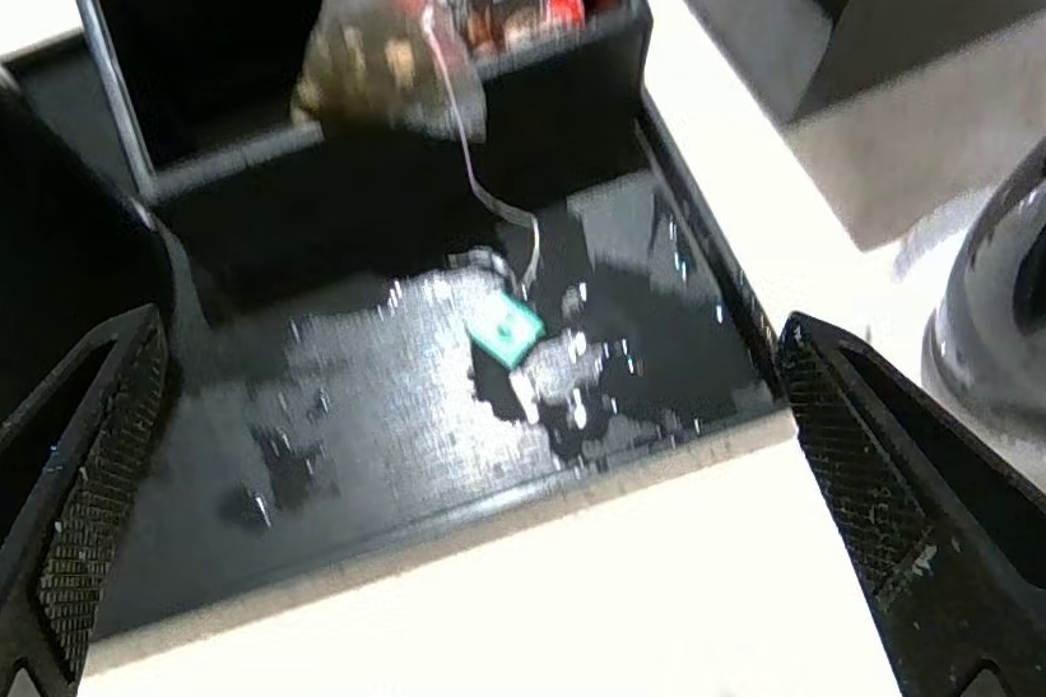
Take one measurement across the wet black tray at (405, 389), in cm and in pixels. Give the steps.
True span ≈ 10.4 cm
Endpoints: (360, 243), (448, 528)
Apparent span = sqrt((448 - 360)^2 + (528 - 243)^2) = 298 px
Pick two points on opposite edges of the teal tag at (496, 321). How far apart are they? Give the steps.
True span ≈ 2.3 cm
Endpoints: (477, 306), (530, 348)
Apparent span = sqrt((530 - 477)^2 + (348 - 306)^2) = 68 px
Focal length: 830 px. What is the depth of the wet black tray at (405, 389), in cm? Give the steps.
Depth = focal length * true span / apparent span = 830 * 10.4 / 298 = 29.0 cm
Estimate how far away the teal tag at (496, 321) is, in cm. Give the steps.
Depth = focal length * true span / apparent span = 830 * 2.3 / 68 = 28.1 cm
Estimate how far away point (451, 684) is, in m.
0.254
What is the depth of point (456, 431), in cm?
27.2
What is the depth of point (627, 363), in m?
0.270
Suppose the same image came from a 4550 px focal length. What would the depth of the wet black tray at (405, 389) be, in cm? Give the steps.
Depth = focal length * true span / apparent span = 4550 * 10.4 / 298 = 158.8 cm
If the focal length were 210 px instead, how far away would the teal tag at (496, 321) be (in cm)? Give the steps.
Depth = focal length * true span / apparent span = 210 * 2.3 / 68 = 7.1 cm
